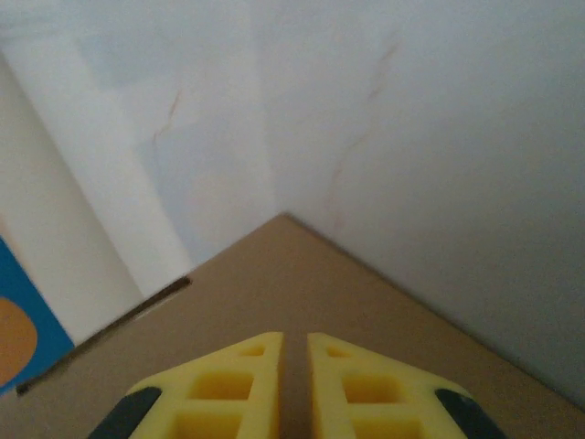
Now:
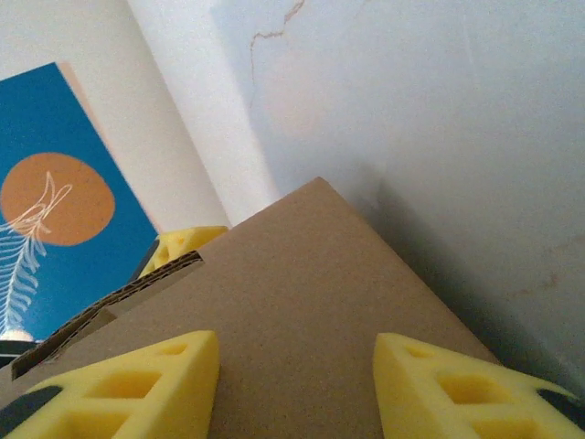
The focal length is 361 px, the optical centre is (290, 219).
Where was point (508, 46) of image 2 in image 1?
[265, 91]
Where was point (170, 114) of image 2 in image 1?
[98, 239]
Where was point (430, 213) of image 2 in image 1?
[277, 213]
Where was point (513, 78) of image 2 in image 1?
[273, 106]
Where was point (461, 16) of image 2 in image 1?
[244, 83]
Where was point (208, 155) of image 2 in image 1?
[137, 266]
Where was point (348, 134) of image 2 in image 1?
[222, 181]
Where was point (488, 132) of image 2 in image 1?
[277, 140]
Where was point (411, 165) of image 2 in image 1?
[257, 183]
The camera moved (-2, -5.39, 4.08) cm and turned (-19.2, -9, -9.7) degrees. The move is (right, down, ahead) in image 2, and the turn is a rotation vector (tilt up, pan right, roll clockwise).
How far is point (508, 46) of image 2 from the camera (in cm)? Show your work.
In image 1: (265, 91)
Lens distortion: small
With the camera's turn undone = (265, 91) rotated by (19.2, 9, 9.7) degrees = (361, -69)
Shift in x = 361 - 508 = -147 px
Pixels from centre = 361 - 290 = 71 px
Depth = (focal length × move right - pixels from centre × move ahead) / shift = (361 × (-2) - 71 × 4.08) / (-147) = (-722 - 289.68) / (-147) = -1011.68 / (-147) = 6.9 cm
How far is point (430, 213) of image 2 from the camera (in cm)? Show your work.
In image 1: (277, 213)
Lens distortion: small
With the camera's turn undone = (277, 213) rotated by (19.2, 9, 9.7) degrees = (347, 89)
Shift in y = 89 - 213 = -124 px
Pixels from centre = 89 - 219 = -130 px
Depth = (focal length × move down - pixels from centre × move ahead) / shift = (361 × (-5.39) - (-130) × 4.08) / (-124) = (-1945.79 - (-530.4)) / (-124) = -1415.39 / (-124) = 11.4 cm
